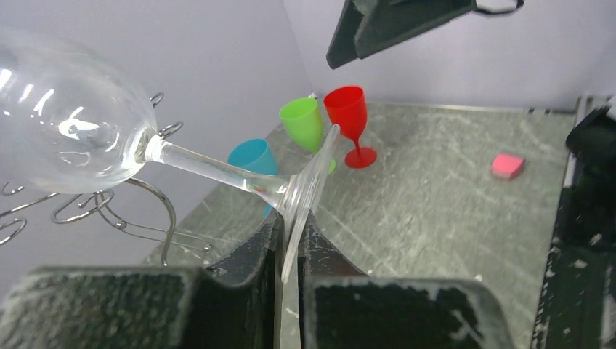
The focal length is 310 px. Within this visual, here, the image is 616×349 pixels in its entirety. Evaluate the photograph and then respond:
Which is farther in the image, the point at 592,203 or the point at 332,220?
the point at 332,220

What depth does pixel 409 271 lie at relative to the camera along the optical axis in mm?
493

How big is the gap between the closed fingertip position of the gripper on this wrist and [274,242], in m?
0.051

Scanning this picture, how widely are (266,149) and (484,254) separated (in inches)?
15.66

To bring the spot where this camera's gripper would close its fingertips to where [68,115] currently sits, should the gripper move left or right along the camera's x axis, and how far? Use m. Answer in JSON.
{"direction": "left", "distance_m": 0.084}

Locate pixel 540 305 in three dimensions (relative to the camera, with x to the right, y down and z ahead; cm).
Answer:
(30.4, 16.7, 40.4)

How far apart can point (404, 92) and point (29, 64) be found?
0.867m

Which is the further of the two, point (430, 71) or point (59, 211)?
point (430, 71)

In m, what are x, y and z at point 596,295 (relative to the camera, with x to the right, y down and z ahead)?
(0.364, 0.150, 0.392)

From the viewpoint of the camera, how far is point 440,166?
24.97 inches

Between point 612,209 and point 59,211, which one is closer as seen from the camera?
point 612,209

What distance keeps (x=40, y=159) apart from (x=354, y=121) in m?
0.553

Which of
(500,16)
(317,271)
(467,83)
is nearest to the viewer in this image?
(317,271)

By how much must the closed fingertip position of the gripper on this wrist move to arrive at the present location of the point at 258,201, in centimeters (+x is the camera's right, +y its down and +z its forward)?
(-10.8, 4.0, 58.6)

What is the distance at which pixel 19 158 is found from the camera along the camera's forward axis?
4.53 inches

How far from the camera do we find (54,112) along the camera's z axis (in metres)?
0.115

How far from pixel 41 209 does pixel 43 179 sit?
22.96 inches

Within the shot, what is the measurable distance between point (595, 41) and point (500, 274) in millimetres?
485

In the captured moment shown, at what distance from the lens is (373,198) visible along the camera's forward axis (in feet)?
2.069

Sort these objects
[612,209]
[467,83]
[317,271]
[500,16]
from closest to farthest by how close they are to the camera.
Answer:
[317,271] → [612,209] → [500,16] → [467,83]

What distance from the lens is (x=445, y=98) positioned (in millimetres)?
819

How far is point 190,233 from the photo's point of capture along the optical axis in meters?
0.726

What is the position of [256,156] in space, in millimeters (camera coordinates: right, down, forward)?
(-102, -40, 629)

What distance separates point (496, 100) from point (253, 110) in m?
0.624

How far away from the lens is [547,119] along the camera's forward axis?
2.092ft

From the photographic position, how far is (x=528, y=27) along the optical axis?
0.615m

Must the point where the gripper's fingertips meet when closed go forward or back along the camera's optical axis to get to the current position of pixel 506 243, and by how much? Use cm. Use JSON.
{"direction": "forward", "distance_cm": 32.8}
